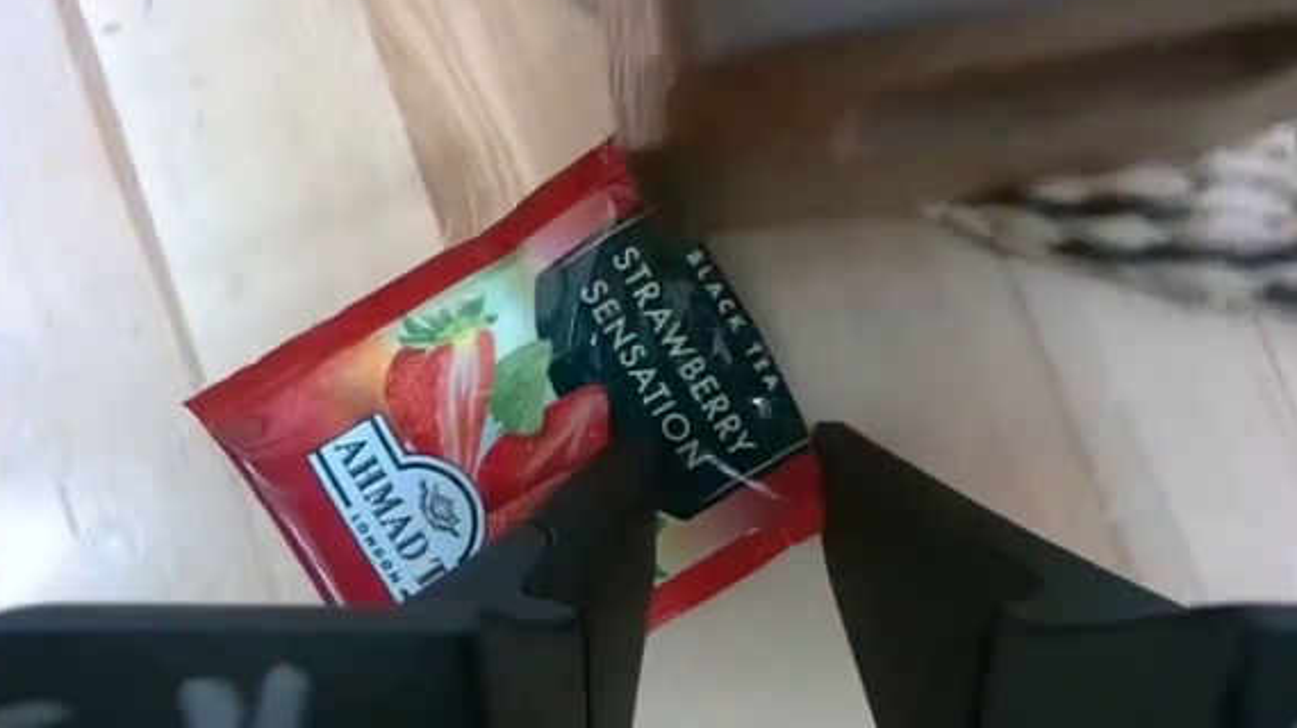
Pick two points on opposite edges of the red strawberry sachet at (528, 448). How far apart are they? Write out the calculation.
Real size ≈ 6.3 cm
Opposite edges: (315, 580), (747, 315)
Apparent size = √((747 - 315)² + (580 - 315)²) = 507 px
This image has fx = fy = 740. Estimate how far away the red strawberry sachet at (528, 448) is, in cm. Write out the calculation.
Depth = focal length · real size / apparent size = 740 · 6.3 / 507 = 9.2 cm
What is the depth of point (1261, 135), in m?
0.092
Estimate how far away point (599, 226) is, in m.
0.092
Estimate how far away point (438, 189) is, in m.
0.099
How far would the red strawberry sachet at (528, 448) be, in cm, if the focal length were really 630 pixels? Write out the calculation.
Depth = focal length · real size / apparent size = 630 · 6.3 / 507 = 7.8 cm
